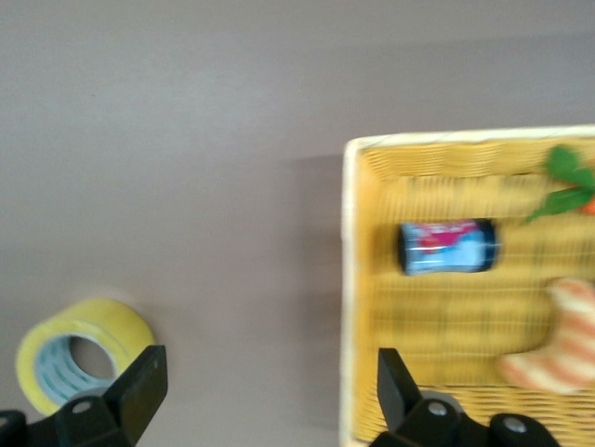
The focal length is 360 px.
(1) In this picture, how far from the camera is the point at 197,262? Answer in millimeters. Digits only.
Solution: 365
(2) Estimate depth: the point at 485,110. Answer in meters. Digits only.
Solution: 0.333
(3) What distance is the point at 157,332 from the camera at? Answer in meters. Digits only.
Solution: 0.379
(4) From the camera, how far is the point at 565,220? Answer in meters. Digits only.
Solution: 0.342
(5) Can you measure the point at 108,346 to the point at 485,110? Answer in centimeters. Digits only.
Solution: 41.3
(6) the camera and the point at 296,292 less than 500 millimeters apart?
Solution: yep
